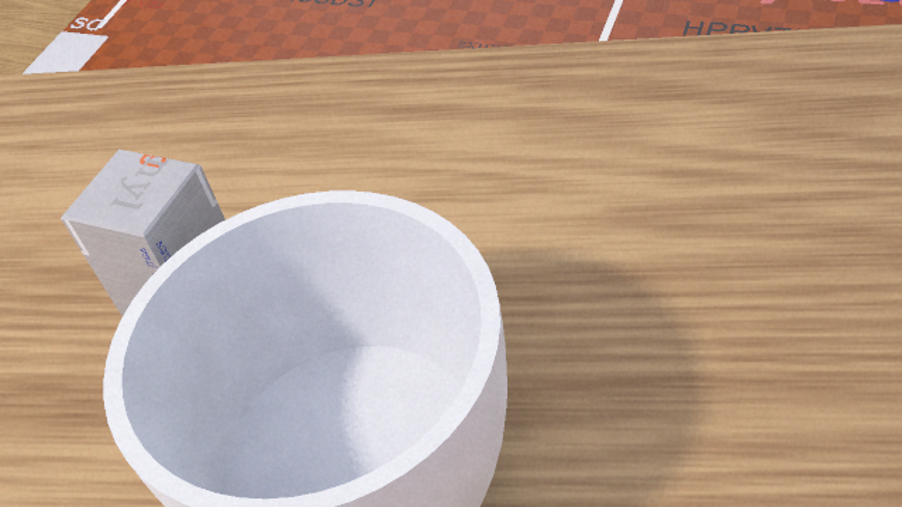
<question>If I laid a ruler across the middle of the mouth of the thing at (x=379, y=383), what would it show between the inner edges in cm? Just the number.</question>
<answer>9.7</answer>
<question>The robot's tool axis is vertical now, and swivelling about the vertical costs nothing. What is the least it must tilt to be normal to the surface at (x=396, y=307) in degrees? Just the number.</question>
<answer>79</answer>
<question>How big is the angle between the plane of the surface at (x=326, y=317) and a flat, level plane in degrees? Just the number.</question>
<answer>77</answer>
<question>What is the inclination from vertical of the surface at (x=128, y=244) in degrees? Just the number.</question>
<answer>0</answer>
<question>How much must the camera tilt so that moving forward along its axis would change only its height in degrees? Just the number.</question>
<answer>43</answer>
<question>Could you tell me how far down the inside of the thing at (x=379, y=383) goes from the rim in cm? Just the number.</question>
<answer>6.1</answer>
